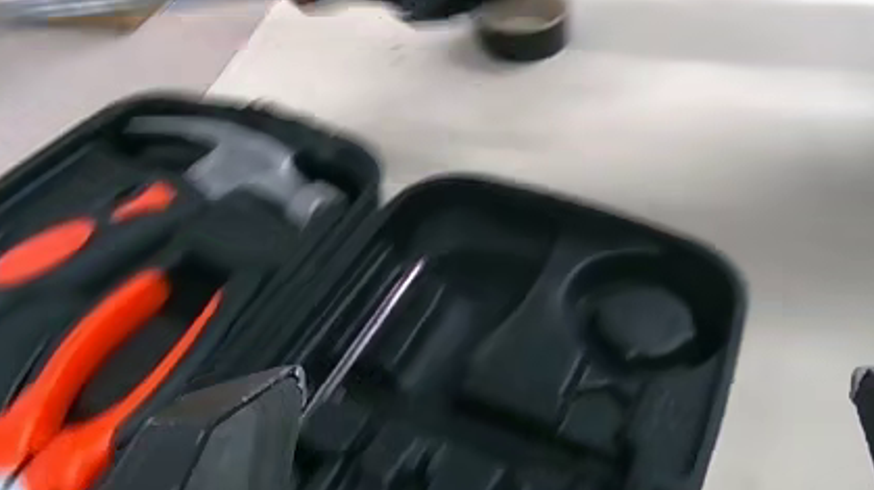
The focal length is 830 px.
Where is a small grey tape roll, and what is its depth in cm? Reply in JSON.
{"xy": [526, 28], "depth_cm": 40.9}
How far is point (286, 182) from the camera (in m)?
0.324
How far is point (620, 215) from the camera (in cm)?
30.1
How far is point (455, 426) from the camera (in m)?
0.258
